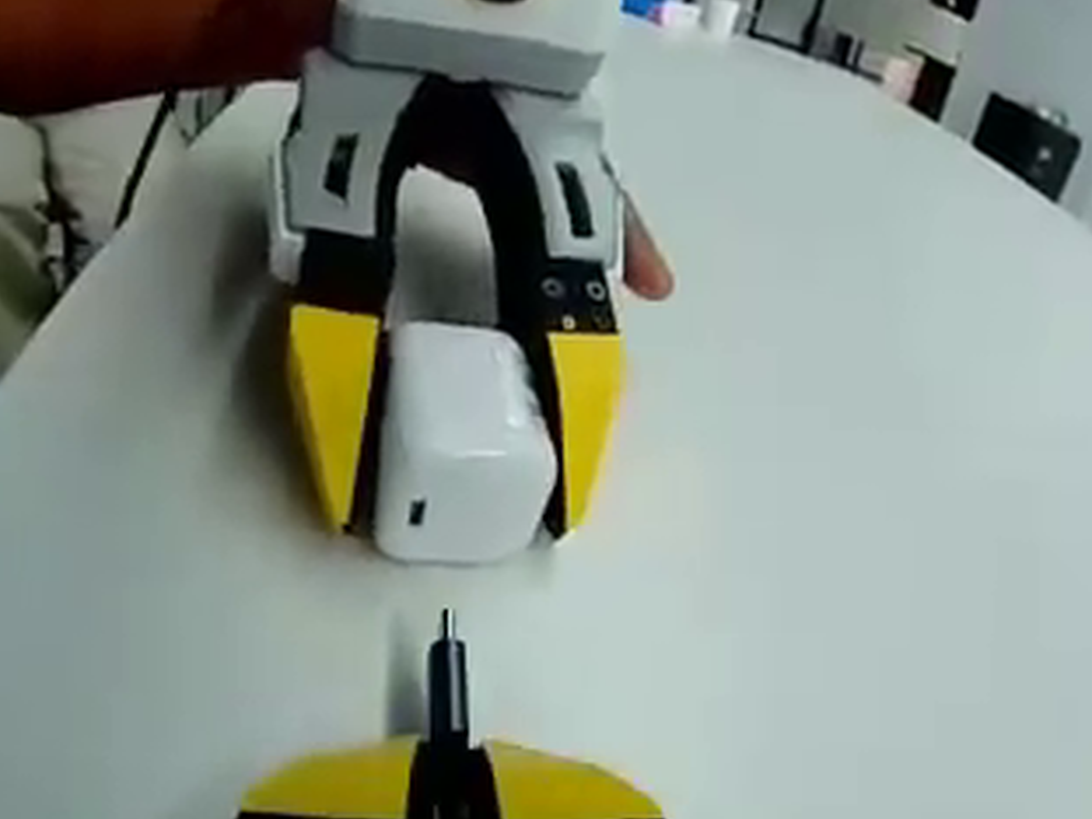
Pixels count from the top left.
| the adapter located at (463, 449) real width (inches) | 1.5 |
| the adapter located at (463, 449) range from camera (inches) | 6.0 |
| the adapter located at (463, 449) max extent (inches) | 2.2 |
